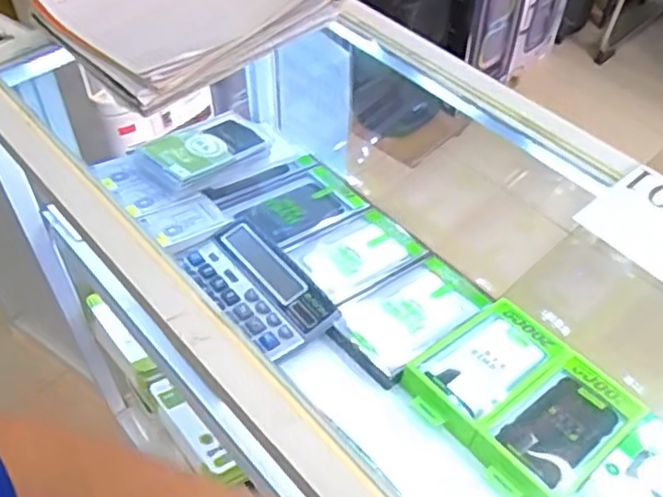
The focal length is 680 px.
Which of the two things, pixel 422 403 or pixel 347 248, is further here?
pixel 347 248

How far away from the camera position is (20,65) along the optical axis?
731mm

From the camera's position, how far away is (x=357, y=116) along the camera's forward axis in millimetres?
1067

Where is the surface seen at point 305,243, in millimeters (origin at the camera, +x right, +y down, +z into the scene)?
(-33, -6, 886)

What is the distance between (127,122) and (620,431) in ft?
4.08

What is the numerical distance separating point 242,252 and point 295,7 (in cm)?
29.2

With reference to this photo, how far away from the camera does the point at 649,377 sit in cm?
76.9

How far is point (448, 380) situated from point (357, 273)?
0.621 ft

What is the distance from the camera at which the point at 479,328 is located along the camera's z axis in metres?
0.79

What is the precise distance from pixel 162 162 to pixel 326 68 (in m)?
0.28

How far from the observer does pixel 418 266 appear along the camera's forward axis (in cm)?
87.4

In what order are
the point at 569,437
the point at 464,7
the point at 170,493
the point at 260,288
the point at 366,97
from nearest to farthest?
the point at 170,493 → the point at 569,437 → the point at 260,288 → the point at 366,97 → the point at 464,7

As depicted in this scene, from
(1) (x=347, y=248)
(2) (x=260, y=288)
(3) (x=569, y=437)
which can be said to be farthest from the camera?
(1) (x=347, y=248)

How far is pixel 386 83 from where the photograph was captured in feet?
3.37

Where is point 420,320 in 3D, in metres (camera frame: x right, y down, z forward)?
(0.106, 0.085, 0.811)

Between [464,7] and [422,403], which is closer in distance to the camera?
[422,403]

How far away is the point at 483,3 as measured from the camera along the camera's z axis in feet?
6.95

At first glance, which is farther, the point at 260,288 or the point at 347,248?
the point at 347,248

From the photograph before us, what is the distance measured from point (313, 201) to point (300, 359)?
0.923 ft

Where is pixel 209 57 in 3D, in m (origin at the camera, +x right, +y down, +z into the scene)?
(-0.117, -0.183, 0.651)

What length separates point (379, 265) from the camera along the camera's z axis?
867 millimetres

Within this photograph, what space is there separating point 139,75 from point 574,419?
1.836 feet

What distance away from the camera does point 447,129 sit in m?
2.35
